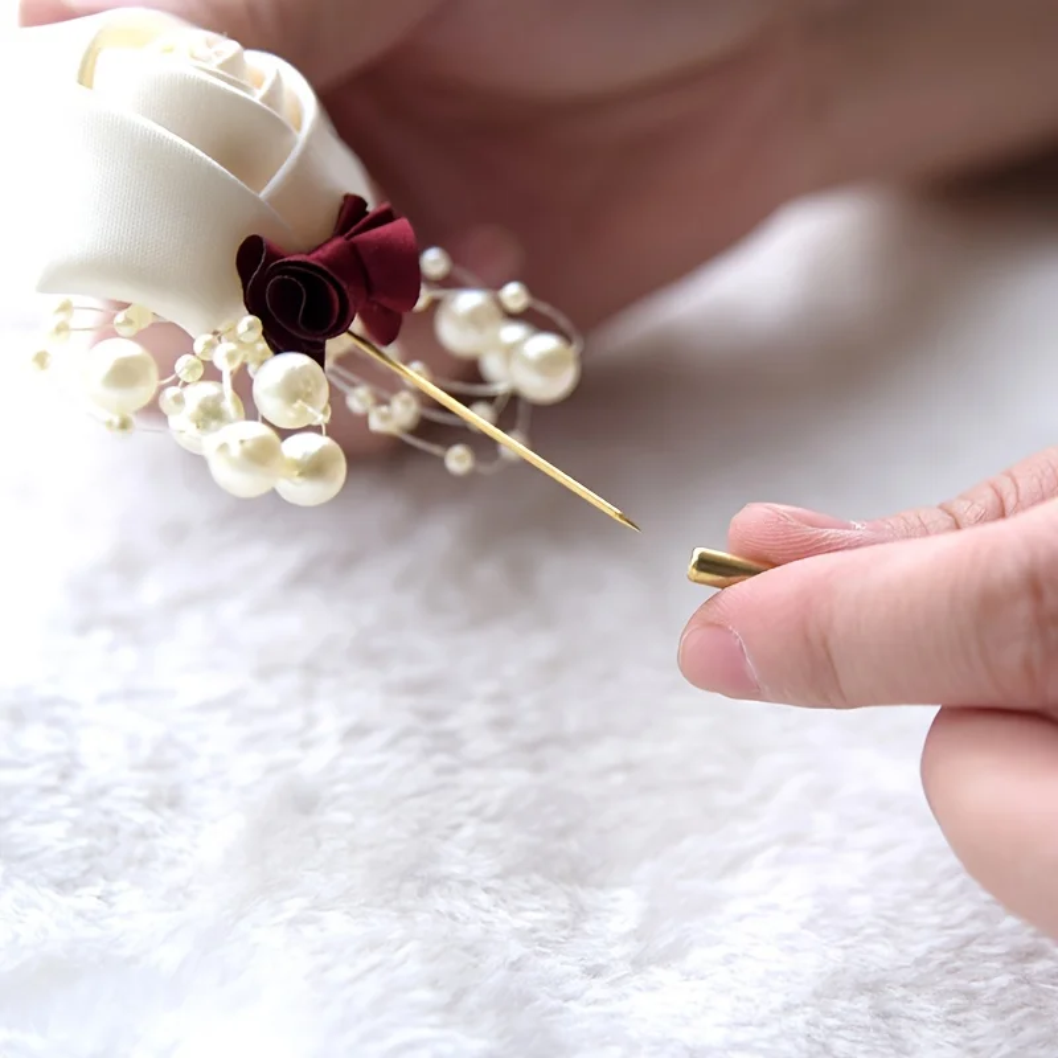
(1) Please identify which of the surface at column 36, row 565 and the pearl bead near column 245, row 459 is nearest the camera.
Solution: pearl bead near column 245, row 459
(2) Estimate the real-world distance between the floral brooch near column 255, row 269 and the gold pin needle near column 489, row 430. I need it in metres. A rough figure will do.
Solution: 0.04
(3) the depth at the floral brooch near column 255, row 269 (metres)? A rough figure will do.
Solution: 0.24
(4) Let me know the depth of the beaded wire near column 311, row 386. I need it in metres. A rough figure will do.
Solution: 0.24
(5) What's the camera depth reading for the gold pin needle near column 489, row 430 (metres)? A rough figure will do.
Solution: 0.25
